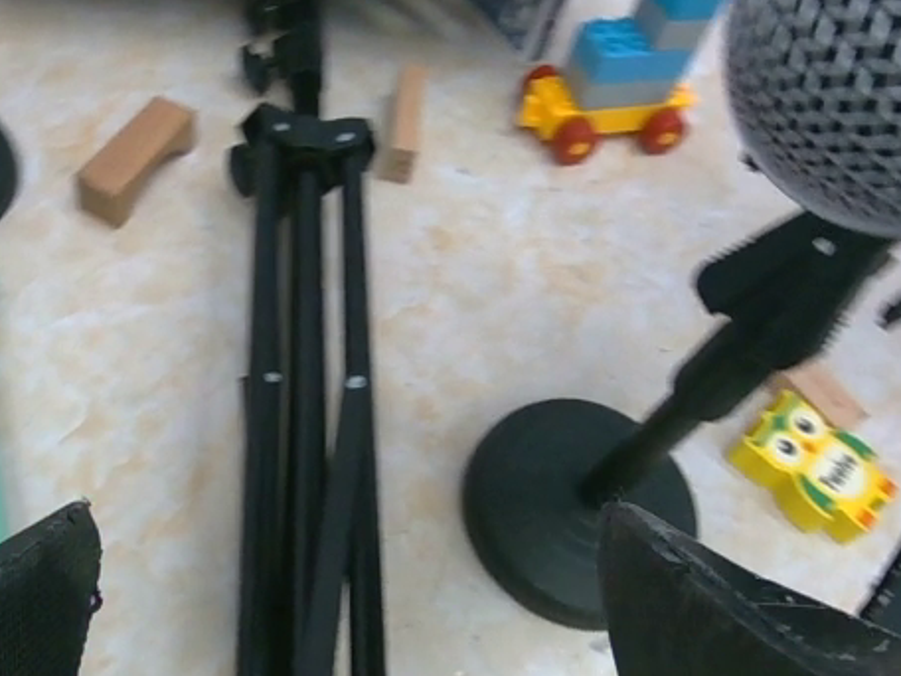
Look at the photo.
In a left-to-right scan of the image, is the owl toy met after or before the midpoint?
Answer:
After
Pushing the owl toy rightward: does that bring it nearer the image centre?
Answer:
No
